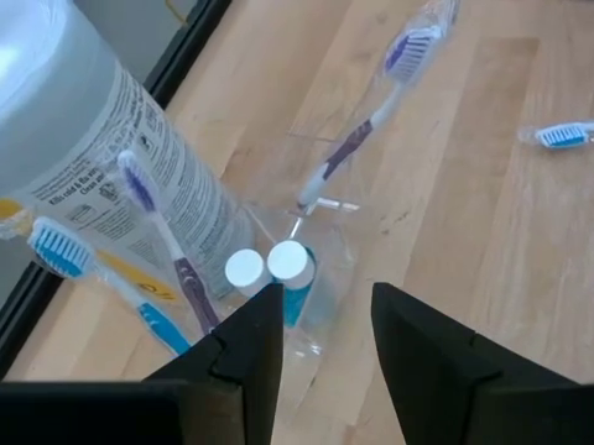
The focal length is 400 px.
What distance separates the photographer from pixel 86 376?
326 mm

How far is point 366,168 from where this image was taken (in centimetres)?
33.9

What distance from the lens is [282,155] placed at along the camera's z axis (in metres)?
0.369

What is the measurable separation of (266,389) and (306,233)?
0.251 meters

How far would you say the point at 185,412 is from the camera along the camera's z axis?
3.7 cm

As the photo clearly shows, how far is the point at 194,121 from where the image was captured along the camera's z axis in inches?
16.49

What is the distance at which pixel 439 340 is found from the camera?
0.072 meters

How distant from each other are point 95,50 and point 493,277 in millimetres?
268

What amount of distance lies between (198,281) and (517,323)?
0.665ft

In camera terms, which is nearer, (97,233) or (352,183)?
(97,233)

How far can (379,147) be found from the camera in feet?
1.130

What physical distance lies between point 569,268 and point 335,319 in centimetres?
15.8

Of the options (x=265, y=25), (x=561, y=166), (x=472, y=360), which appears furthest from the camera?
(x=265, y=25)

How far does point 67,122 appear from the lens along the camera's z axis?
0.526ft

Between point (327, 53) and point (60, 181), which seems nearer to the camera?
point (60, 181)

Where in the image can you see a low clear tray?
[272,278]

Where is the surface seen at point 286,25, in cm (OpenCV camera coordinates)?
(-1.2, -22.0, 44.7)

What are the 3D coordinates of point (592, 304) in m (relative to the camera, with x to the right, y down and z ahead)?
(0.184, 0.051, 0.252)
